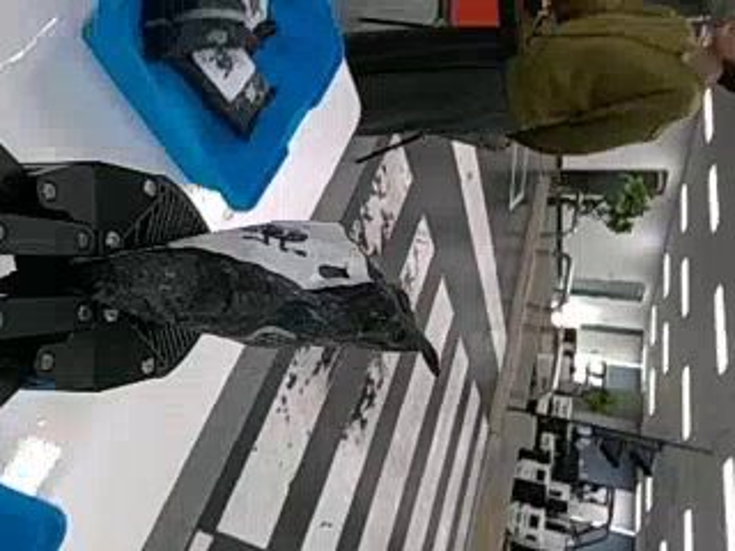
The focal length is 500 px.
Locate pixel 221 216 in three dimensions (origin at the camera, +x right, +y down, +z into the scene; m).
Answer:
(-0.178, -0.072, 0.607)

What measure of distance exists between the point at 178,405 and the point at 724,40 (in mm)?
1675

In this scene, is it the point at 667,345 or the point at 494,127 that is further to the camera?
the point at 667,345

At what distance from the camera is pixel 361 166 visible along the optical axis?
259.7 cm

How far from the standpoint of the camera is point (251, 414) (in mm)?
1934

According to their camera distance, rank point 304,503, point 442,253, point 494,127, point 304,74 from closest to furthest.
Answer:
point 304,74 < point 494,127 < point 304,503 < point 442,253

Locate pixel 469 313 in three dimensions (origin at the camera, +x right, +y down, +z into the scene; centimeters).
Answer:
(101.8, 37.8, 499.3)

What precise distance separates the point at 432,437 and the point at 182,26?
13.505 feet

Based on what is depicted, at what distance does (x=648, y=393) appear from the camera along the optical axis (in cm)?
777.3

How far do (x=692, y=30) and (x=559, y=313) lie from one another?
7.263m

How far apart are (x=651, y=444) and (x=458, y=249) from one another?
383.7 cm

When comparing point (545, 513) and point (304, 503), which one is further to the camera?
point (545, 513)

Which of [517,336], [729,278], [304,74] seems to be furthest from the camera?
[517,336]

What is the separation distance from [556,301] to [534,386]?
1.459 metres

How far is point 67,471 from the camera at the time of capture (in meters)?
0.454

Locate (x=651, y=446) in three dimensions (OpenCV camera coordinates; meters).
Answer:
(3.426, 2.071, 6.003)

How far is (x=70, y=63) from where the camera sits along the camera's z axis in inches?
16.77

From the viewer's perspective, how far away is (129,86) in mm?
456

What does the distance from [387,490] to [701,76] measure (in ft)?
9.513

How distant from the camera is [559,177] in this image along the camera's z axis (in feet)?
27.215

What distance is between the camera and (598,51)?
1.458m

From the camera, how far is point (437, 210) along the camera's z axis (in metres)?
3.813
